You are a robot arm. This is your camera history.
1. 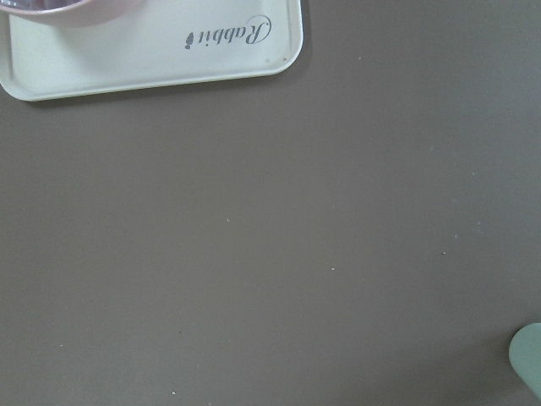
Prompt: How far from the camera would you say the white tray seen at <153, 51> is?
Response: 0.391 m

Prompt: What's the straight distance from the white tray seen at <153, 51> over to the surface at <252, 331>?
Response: 0.295 m

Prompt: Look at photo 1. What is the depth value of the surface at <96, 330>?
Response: 0.399 m

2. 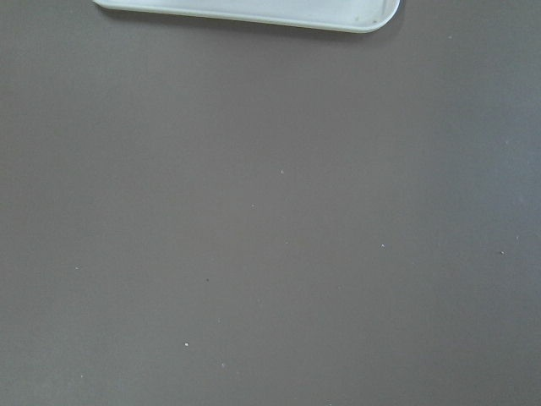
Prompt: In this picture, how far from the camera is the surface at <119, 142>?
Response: 0.378 m

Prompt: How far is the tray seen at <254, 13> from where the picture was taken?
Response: 0.376 m

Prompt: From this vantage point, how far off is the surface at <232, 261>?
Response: 0.367 m

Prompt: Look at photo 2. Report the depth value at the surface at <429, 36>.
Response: 0.375 m

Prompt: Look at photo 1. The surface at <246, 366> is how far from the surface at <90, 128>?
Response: 0.287 m

